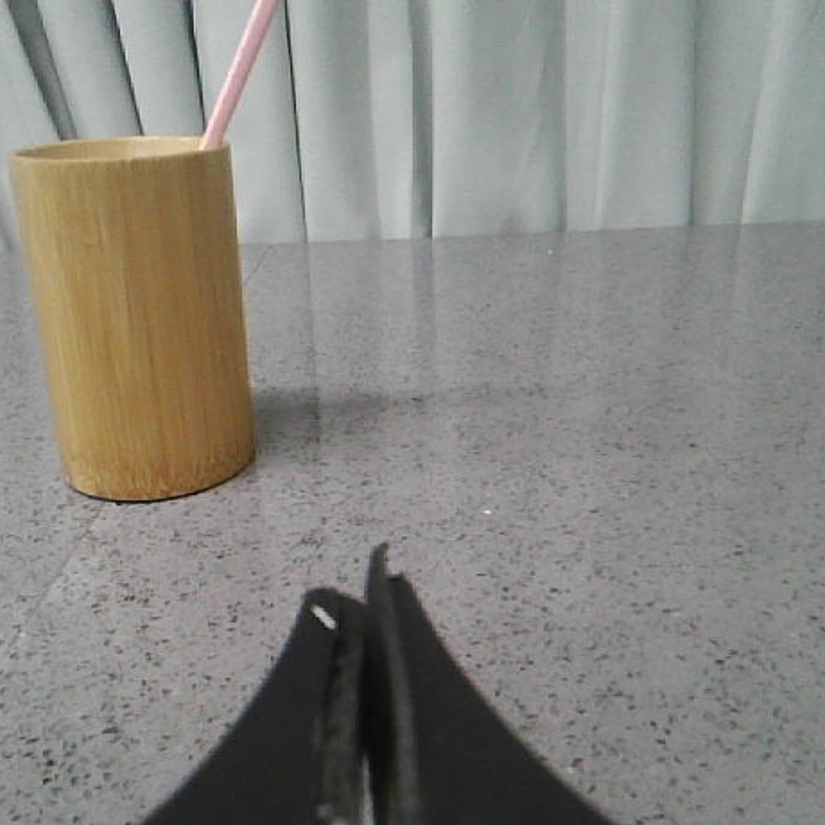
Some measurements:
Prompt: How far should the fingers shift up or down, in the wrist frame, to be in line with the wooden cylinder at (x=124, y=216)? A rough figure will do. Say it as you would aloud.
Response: up three centimetres

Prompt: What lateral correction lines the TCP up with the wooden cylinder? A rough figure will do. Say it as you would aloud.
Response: left eight centimetres

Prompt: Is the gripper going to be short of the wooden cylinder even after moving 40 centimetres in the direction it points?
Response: no

